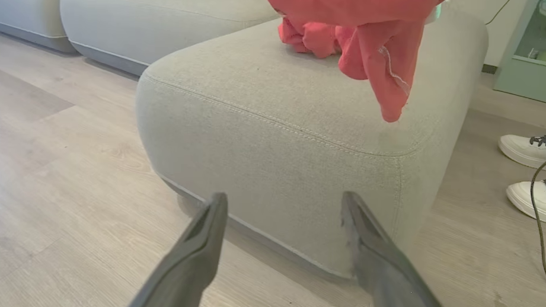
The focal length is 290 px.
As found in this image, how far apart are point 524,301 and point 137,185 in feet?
3.033

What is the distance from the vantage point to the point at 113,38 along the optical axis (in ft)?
4.205

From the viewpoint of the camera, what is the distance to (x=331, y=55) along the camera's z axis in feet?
1.650

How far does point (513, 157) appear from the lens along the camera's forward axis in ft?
2.831

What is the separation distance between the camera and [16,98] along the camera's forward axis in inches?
48.53

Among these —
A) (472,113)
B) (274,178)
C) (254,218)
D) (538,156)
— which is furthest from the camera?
(472,113)

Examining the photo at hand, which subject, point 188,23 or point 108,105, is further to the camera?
point 108,105

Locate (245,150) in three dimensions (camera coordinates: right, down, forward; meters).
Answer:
(-0.040, -0.004, 0.433)

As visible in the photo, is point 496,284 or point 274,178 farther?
point 496,284

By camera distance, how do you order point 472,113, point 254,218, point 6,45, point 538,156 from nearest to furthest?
point 254,218, point 538,156, point 472,113, point 6,45

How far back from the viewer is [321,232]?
0.413m

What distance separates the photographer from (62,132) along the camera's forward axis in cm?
101.0

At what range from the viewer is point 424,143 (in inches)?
14.72

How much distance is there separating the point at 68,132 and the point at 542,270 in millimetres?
1386

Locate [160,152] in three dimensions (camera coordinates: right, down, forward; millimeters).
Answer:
(-220, -2, 586)

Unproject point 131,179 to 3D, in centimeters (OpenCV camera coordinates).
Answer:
(-38.8, 7.1, 81.5)

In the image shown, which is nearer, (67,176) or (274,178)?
(274,178)

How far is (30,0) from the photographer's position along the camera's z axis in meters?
1.498

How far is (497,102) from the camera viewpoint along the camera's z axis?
1202 mm

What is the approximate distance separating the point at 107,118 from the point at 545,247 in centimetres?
137.0

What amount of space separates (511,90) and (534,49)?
0.640 feet

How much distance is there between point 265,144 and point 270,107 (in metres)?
0.053

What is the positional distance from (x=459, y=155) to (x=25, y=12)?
7.114ft
